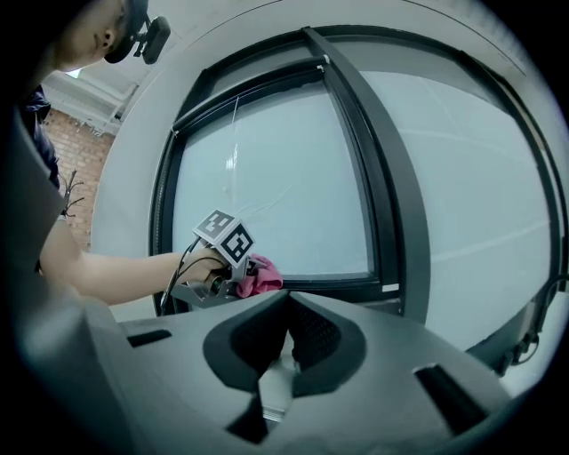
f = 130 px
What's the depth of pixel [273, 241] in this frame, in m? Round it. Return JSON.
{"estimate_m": 0.38}
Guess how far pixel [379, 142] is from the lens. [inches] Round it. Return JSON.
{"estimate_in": 9}
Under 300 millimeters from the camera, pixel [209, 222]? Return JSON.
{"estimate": true}
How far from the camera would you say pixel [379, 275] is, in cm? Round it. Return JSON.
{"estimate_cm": 23}
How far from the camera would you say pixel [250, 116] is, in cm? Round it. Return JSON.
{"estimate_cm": 47}
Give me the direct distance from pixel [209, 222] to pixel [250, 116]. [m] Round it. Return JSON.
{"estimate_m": 0.53}
